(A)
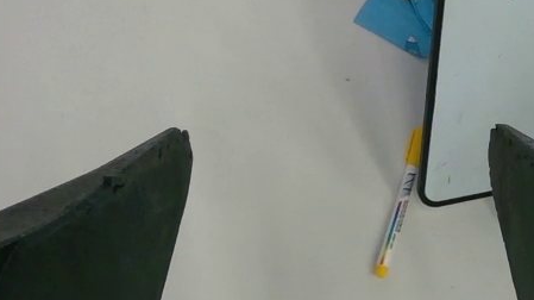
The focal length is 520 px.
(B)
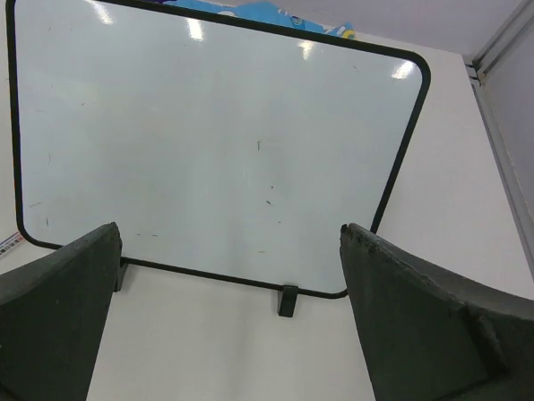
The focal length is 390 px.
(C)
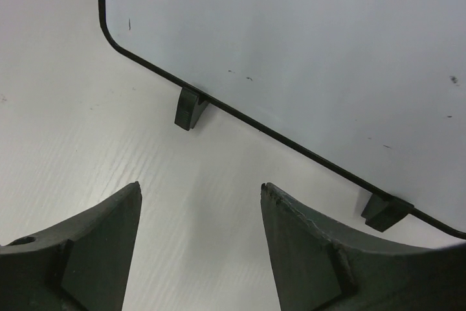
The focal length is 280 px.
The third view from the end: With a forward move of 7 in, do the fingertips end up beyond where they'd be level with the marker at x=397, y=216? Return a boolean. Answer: True
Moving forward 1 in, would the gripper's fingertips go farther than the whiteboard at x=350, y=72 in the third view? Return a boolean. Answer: False
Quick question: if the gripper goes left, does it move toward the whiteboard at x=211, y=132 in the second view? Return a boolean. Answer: True
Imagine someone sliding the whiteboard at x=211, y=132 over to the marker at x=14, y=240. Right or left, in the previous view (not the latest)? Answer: Left
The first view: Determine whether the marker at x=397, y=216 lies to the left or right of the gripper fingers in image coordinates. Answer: Right
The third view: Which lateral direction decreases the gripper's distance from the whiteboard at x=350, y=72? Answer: Right
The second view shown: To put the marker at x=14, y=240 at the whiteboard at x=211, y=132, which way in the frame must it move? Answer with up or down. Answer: Up
